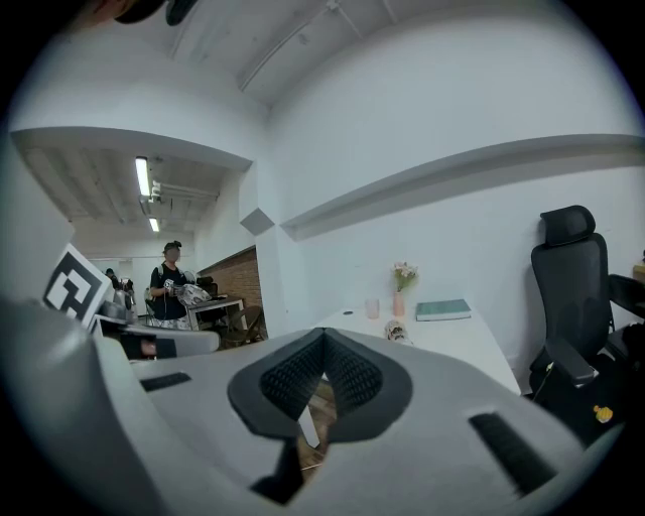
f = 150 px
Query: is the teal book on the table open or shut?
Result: the book is shut and lying flat.
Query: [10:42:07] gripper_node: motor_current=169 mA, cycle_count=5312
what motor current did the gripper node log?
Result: it logged a motor current of 169 mA.
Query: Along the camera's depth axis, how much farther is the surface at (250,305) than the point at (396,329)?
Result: Roughly 1.61 m.
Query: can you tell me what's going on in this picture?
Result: a fisheye view over a gripper shows a white room with a table holding flowers, a cup and a book, a black office chair on the right, and a person standing in the background on the left.
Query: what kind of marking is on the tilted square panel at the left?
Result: a black and white blocky marker pattern
